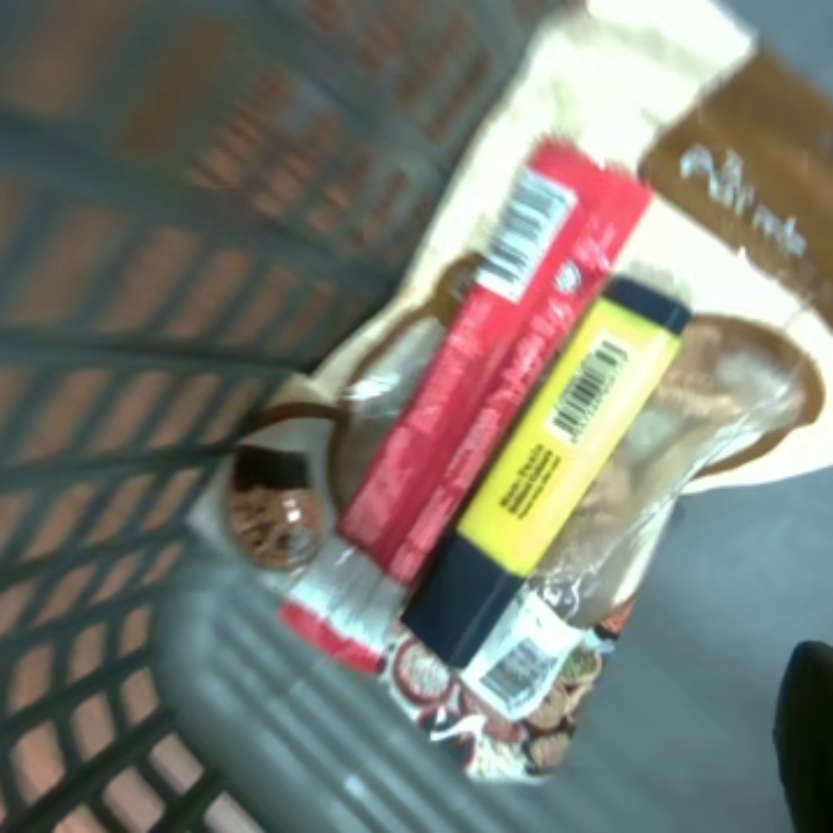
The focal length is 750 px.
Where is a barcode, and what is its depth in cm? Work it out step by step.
Location: (540, 204)
Endpoints: (497, 290), (552, 180)
Apparent span = √((552 − 497)² + (290 − 180)²) = 123 px
Actual span ≈ 3.2 cm
Distance from the camera = focal length × actual span ÷ apparent span = 750 × 3.2 ÷ 123 = 19.5 cm
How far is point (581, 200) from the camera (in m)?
0.195
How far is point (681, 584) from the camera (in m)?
0.233
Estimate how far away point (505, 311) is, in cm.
20.1
